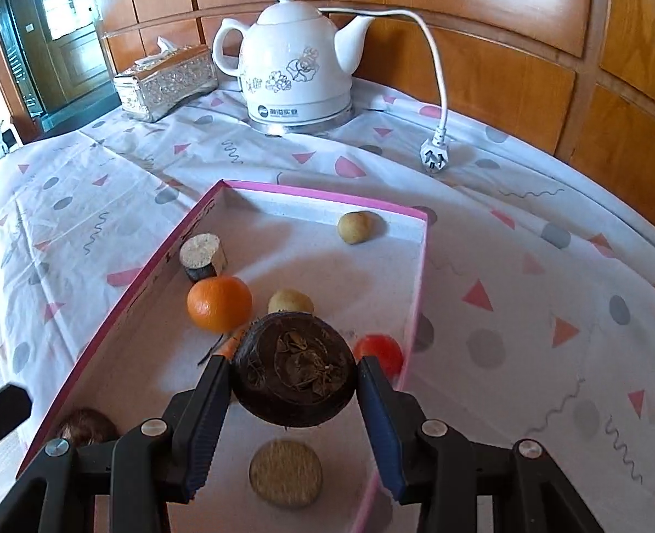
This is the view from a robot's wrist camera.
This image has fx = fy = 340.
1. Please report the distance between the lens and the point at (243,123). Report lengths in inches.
Looks like 17.3 in.
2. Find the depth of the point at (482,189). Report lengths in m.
It's 0.326 m away.
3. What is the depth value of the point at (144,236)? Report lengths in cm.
Depth: 29.1 cm.
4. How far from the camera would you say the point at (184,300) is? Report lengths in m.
I'd say 0.234 m.
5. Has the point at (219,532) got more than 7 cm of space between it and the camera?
yes
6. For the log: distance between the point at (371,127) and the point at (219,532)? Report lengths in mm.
approx 444 mm
